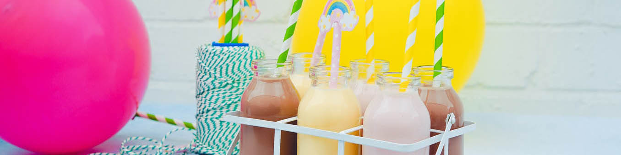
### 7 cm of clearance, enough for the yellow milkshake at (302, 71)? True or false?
True.

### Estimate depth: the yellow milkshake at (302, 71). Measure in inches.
Roughly 35.2 in.

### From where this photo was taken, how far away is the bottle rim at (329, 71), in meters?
Roughly 0.794 m.

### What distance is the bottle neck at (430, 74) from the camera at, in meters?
Roughly 0.797 m.

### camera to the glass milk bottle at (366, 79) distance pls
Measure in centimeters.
Roughly 85.4 cm.

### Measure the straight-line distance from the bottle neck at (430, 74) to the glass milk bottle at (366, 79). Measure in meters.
Roughly 0.081 m.

